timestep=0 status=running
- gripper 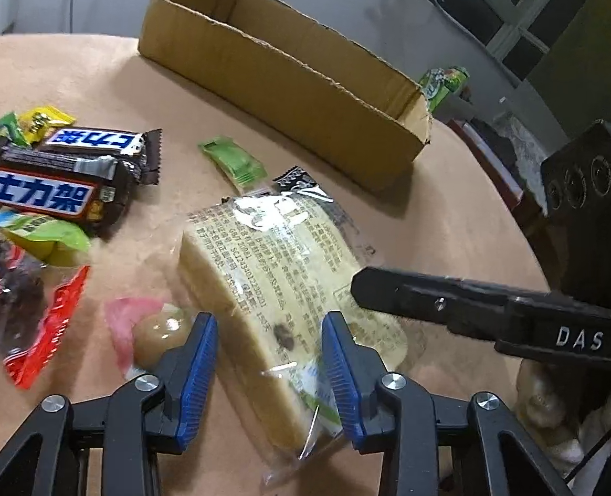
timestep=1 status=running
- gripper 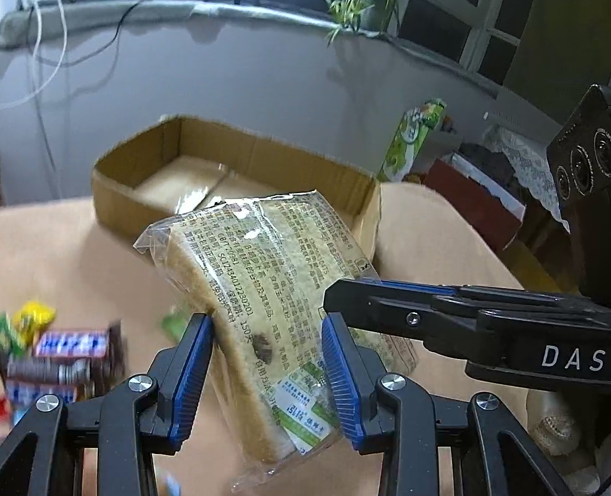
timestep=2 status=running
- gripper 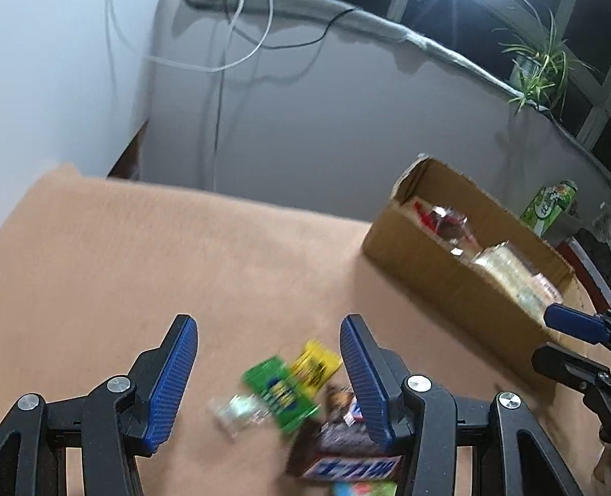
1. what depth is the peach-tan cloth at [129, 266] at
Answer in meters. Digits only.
0.204
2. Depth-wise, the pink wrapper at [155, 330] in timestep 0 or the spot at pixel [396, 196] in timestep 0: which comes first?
pink wrapper at [155, 330] in timestep 0
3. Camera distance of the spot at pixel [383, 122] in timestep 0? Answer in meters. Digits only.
0.204
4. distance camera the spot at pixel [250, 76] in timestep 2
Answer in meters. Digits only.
0.562
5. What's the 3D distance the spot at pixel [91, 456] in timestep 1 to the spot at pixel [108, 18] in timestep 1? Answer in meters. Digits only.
0.683
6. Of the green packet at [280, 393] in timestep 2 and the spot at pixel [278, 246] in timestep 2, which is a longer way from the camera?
spot at pixel [278, 246] in timestep 2
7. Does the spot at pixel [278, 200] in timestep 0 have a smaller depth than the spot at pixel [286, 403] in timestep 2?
yep
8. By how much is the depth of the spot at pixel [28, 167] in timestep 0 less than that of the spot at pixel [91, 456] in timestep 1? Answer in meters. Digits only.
0.026
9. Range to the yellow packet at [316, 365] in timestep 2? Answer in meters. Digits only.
0.195
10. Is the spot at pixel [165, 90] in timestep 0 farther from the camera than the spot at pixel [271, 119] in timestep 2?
nope
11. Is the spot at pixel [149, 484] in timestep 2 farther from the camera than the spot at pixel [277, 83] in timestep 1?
nope
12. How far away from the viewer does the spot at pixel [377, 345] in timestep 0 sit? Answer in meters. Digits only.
0.141
